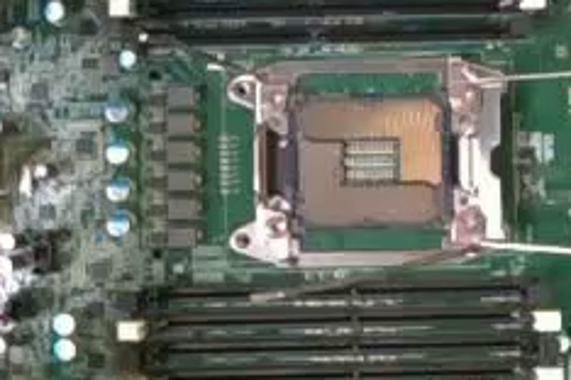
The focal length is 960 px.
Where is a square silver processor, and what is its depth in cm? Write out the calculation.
Pixel: (377, 164)
Endpoints: (256, 164), (492, 161)
Apparent size = sqrt((492 - 256)^2 + (164 - 161)^2) = 236 px
True size ≈ 8.7 cm
Distance = focal length * true size / apparent size = 960 * 8.7 / 236 = 35.4 cm
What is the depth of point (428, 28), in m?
0.36
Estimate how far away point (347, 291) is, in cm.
35.5
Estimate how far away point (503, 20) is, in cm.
35.7
